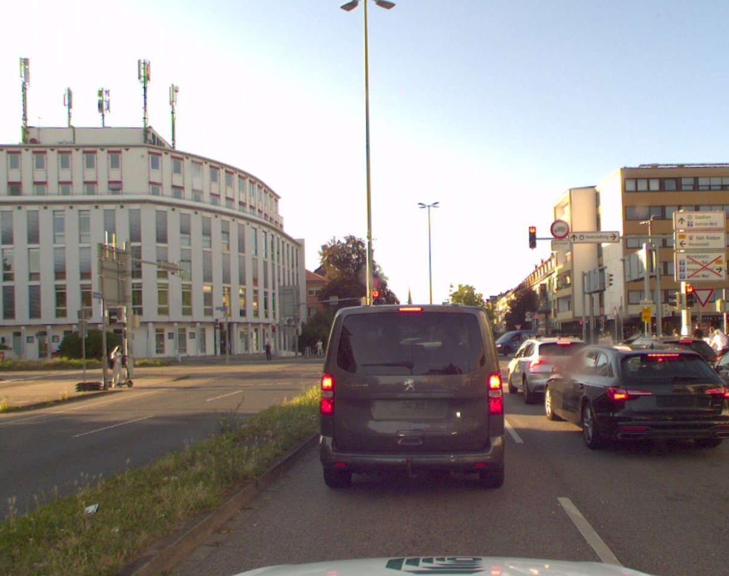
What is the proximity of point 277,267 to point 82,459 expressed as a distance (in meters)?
69.1

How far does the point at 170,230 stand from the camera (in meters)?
62.2

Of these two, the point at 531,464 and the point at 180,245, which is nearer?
the point at 531,464

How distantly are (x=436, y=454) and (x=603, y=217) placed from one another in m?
63.6

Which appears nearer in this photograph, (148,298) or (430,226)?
(430,226)

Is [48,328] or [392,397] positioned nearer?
[392,397]

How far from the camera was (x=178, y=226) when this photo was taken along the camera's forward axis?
62788 millimetres

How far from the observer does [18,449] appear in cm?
966

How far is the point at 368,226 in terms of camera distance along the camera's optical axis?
21.8 metres

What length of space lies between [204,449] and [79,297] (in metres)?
59.1

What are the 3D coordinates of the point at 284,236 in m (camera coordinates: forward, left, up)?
(79.97, 9.99, 6.56)

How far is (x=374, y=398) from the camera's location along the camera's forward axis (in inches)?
220

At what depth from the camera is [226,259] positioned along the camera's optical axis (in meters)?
66.7

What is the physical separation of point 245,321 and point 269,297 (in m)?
5.96

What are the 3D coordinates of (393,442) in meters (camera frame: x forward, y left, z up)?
(5.51, -0.30, -1.46)

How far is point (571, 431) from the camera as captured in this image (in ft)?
29.9

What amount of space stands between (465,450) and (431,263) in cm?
5155

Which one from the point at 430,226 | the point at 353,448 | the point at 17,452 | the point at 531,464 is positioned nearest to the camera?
the point at 353,448

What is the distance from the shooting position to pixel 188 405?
620 inches

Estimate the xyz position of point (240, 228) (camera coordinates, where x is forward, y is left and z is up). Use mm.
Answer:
(68910, 13508, 6437)

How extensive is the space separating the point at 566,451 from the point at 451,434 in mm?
2824

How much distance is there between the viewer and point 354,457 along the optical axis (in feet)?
17.8

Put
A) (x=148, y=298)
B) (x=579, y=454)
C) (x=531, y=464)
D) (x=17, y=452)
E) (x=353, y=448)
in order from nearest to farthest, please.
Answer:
1. (x=353, y=448)
2. (x=531, y=464)
3. (x=579, y=454)
4. (x=17, y=452)
5. (x=148, y=298)
